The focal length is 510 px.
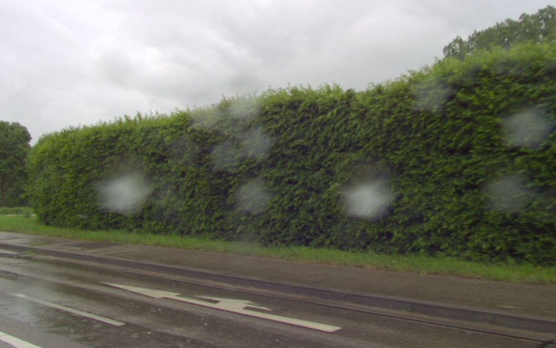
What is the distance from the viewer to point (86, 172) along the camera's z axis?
18.6m

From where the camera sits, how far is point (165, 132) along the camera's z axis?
50.3ft

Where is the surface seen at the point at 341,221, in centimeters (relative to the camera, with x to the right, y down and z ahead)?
(144, 107, 1179)

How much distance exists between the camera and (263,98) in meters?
13.2

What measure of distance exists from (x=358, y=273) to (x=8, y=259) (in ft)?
28.0

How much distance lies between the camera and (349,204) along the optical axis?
11.5m

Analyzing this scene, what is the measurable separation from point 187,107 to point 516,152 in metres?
9.75

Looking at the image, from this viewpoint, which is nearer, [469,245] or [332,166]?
[469,245]

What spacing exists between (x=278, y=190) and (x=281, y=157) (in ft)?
2.61

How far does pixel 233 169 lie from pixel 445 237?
5.86m

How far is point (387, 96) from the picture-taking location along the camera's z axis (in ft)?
36.0

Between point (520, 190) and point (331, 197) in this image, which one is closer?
point (520, 190)

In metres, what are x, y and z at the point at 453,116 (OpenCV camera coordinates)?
(3.41, -1.09, 10.21)

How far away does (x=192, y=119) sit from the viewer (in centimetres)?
1474

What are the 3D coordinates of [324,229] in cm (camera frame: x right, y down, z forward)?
(110, 128, 1217)

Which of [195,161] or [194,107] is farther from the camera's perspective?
[194,107]

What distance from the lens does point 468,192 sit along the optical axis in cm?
1003

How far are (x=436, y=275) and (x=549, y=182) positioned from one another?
2554 millimetres

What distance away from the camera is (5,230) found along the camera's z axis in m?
19.9

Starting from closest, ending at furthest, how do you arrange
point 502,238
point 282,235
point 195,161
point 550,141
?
1. point 550,141
2. point 502,238
3. point 282,235
4. point 195,161

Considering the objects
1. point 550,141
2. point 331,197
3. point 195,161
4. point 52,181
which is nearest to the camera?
point 550,141

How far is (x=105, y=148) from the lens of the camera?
1734cm

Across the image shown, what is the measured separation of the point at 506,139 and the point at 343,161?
11.0 ft
